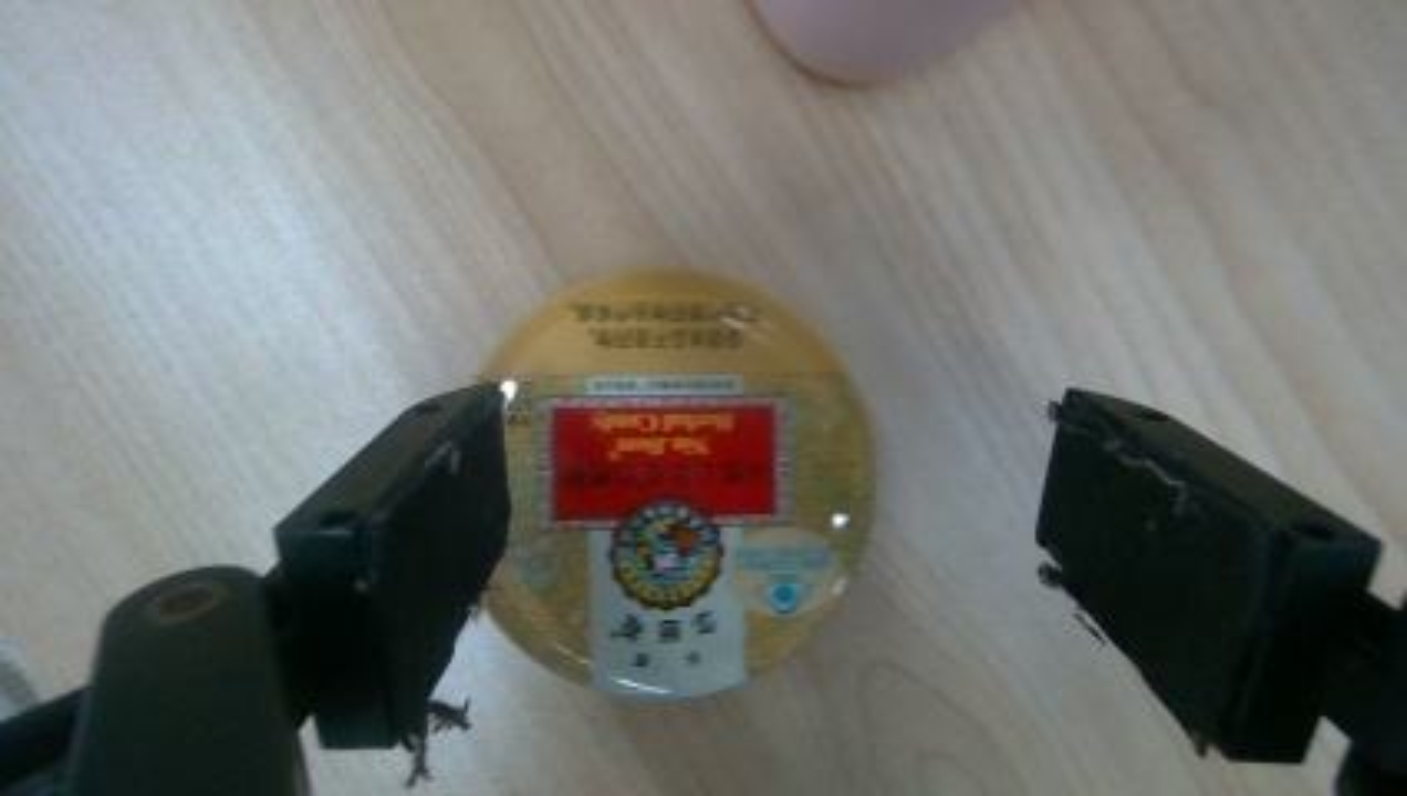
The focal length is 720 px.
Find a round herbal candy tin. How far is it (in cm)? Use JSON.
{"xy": [691, 462], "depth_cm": 11.7}
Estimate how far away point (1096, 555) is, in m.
0.087
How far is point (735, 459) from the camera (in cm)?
11.8
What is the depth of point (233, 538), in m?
0.131
